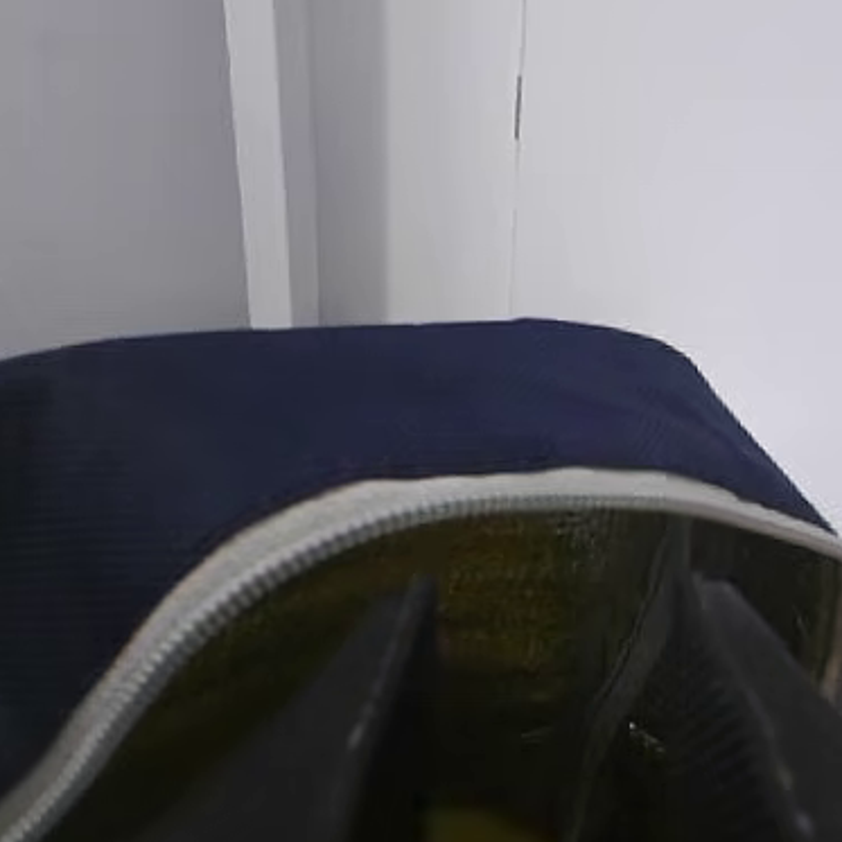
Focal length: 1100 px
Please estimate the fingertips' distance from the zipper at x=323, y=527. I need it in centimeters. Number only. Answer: 3.1
